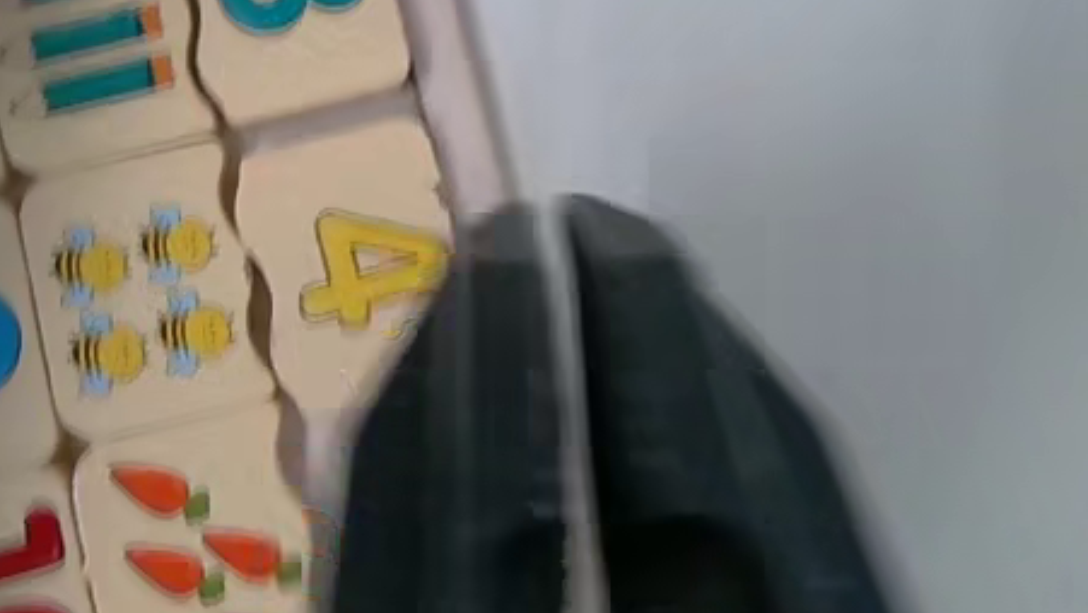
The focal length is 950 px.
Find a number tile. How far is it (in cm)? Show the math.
Location: (341, 213)
Edge pixels: (271, 288), (446, 243)
Apparent span = sqrt((446 - 271)^2 + (288 - 243)^2) = 181 px
Real span: about 2.4 cm
Depth = focal length * real span / apparent span = 950 * 2.4 / 181 = 12.6 cm
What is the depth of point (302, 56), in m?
0.129
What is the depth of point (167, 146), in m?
0.127
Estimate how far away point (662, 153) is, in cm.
13.5
